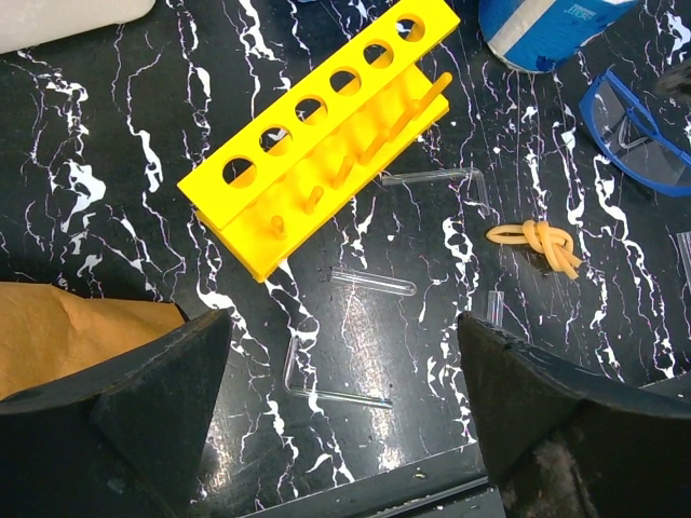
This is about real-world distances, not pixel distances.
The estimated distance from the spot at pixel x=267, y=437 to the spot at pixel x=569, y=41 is 42.2cm.
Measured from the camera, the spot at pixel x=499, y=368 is 10.6cm away.
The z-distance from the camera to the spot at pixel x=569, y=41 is 35.8cm.
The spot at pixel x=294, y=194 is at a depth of 35.0cm.
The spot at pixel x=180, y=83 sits 35.5cm from the camera.
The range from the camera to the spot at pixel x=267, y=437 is 34.5cm.
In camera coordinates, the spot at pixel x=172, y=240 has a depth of 34.4cm.
